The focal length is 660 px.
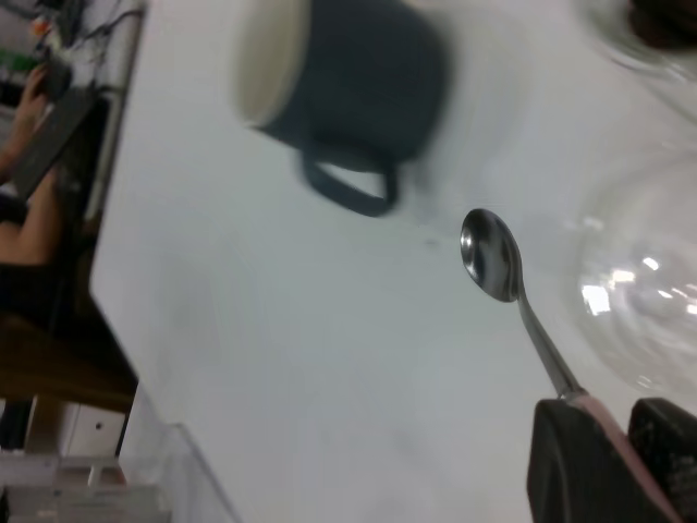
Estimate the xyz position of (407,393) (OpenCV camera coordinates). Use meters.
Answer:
(0.034, 0.065, 0.342)

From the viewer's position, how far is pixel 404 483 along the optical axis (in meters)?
0.34

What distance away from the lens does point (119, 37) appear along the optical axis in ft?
4.29

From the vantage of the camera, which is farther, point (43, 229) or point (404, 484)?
point (43, 229)

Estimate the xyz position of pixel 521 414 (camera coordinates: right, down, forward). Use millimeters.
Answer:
(76, 62, 282)

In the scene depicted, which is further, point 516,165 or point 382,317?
point 382,317

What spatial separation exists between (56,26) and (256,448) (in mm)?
1803

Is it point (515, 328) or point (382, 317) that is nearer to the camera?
point (515, 328)

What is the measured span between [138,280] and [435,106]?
0.50 metres

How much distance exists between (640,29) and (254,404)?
0.37 metres

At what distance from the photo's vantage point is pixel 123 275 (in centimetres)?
80.0

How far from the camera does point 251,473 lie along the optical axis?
1.538 feet

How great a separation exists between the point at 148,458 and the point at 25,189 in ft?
1.99

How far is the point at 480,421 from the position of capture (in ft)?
0.98

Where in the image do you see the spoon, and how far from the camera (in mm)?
[496, 258], 193 mm

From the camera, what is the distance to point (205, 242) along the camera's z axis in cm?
59.4

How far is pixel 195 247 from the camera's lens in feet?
2.01

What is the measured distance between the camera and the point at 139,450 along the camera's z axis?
4.864ft
